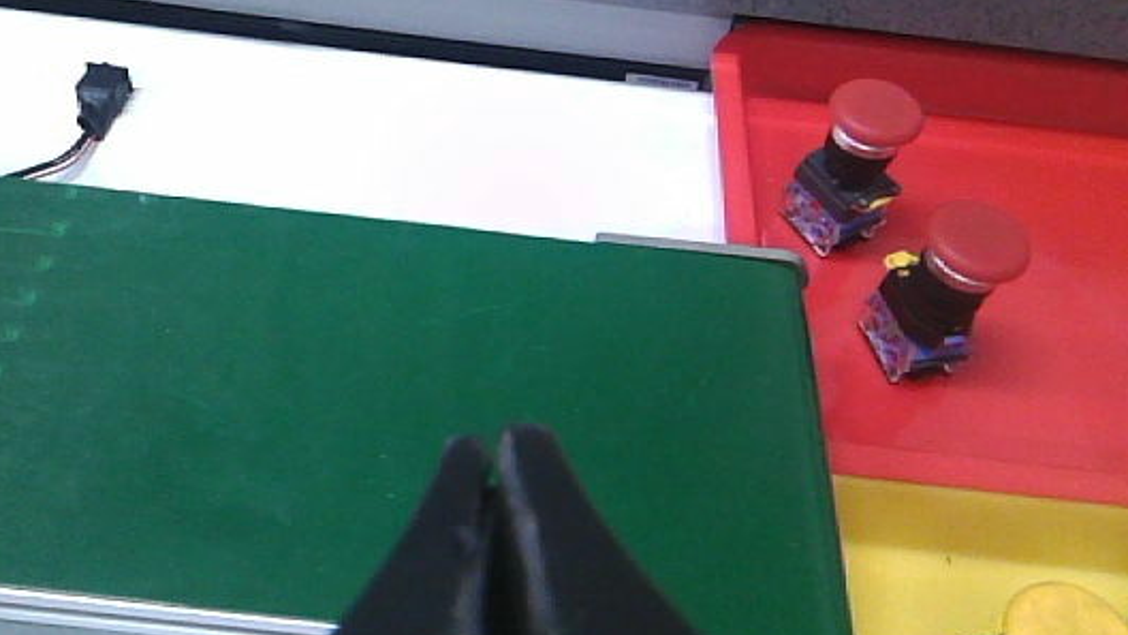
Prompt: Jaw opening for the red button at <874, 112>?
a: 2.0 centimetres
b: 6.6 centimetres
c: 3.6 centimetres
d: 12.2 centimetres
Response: c

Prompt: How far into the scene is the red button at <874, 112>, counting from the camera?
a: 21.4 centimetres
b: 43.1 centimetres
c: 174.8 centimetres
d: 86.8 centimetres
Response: b

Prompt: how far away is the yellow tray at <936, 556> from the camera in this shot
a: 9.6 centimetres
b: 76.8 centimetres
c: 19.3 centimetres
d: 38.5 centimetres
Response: d

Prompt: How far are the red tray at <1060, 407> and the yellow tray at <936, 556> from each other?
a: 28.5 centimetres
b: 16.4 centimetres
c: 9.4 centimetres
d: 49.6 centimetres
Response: c

